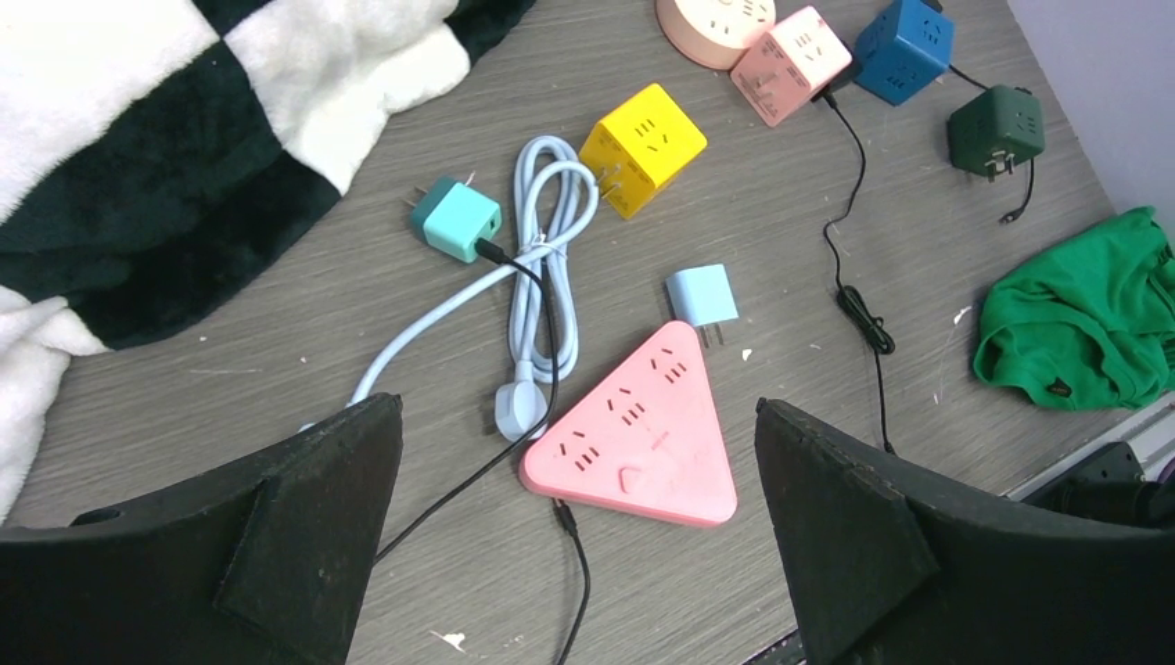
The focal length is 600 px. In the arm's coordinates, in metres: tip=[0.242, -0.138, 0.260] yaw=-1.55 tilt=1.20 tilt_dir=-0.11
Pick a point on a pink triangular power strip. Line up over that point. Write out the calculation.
Pink triangular power strip: pixel (629, 457)
Spot straight below the gripper: (462, 478)
Offset right in the picture ≈ 0.097 m
Offset up in the picture ≈ 0.012 m
Picture right, in the arm's axes = (cos(yaw), sin(yaw)) = (cos(-1.55), sin(-1.55)) = (0.021, -1.000)
Picture up, in the arm's axes = (-sin(yaw), cos(yaw)) = (1.000, 0.021)
Move = offset right × picture right + offset up × picture up = 0.097 × (0.021, -1.000) + 0.012 × (1.000, 0.021) = (0.014, -0.097) m
Goal = tip + move = (0.242, -0.138) + (0.014, -0.097) = (0.256, -0.235) m
Distance to move = √(0.014² + (-0.097)²) = 0.098 m
Lined up before the move (within 0.02 m)? 0.098 ≥ 0.02, so no
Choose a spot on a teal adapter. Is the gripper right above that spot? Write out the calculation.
Teal adapter: pixel (455, 215)
Spot straight below the gripper: (462, 478)
Offset right in the picture ≈ -0.019 m
Offset up in the picture ≈ 0.158 m
Picture right, in the arm's axes = (cos(yaw), sin(yaw)) = (cos(-1.55), sin(-1.55)) = (0.021, -1.000)
Picture up, in the arm's axes = (-sin(yaw), cos(yaw)) = (1.000, 0.021)
Move = offset right × picture right + offset up × picture up = -0.019 × (0.021, -1.000) + 0.158 × (1.000, 0.021) = (0.158, 0.022) m
Goal = tip + move = (0.242, -0.138) + (0.158, 0.022) = (0.400, -0.116) m
Distance to move = √(0.158² + 0.022²) = 0.160 m
Lined up (within 0.02 m)? 0.160 ≥ 0.02, so no
